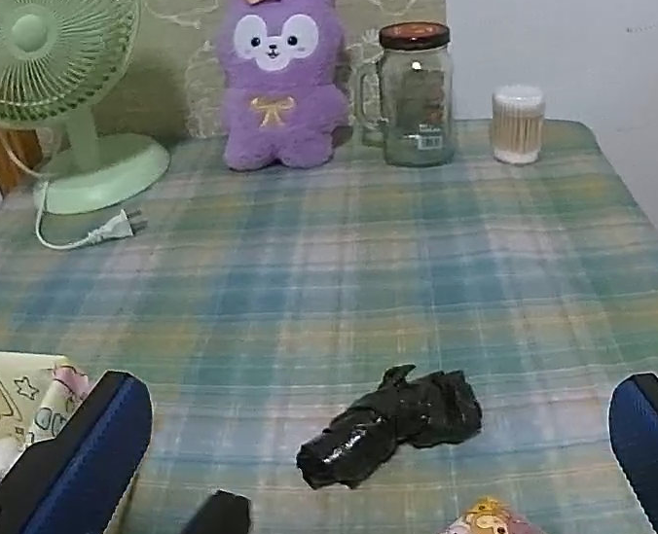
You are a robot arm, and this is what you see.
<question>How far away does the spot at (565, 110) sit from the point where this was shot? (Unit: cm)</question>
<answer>Maybe 68.6 cm.</answer>
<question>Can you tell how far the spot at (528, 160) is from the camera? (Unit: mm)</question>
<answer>Roughly 600 mm.</answer>
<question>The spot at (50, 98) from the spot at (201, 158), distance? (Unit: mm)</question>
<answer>Roughly 213 mm.</answer>
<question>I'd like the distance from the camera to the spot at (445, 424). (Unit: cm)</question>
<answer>31.6 cm.</answer>
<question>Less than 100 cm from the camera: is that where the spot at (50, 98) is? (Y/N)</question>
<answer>Y</answer>
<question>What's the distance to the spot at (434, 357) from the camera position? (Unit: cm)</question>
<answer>39.0 cm or so.</answer>
